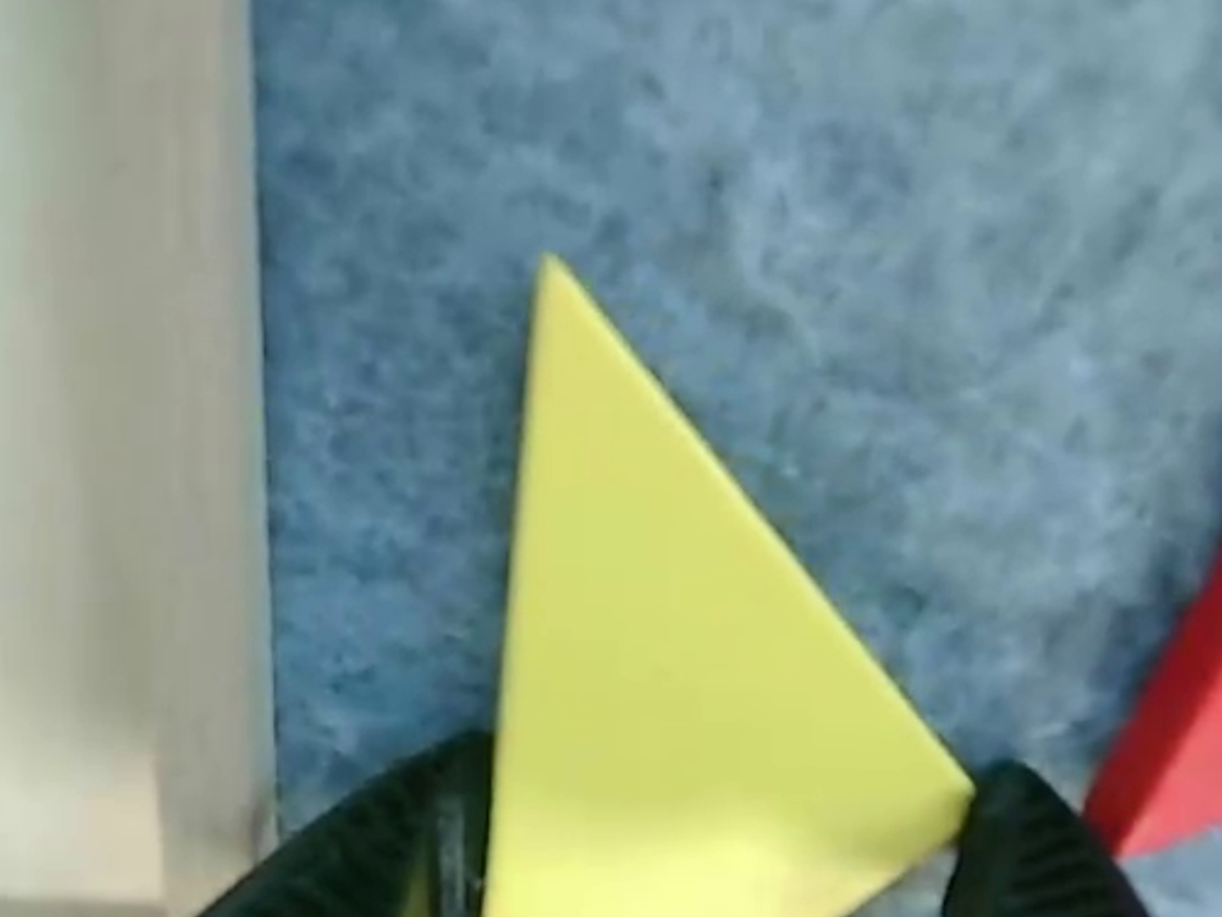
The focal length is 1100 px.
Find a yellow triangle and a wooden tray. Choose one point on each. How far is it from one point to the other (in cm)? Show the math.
Yellow triangle: pixel (719, 776), depth ≈ 10.9 cm
Wooden tray: pixel (18, 622), depth ≈ 11.2 cm
Offset in the image plane ≈ 7.2 cm
Depth offset = 11.2 − 10.9 = 0.3 cm
Straight-line distance = √(offset in the image plane² + depth offset²) = √(7.2² + 0.3²) = 7.2 cm
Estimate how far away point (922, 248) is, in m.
0.102
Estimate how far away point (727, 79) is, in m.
0.098
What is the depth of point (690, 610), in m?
0.105
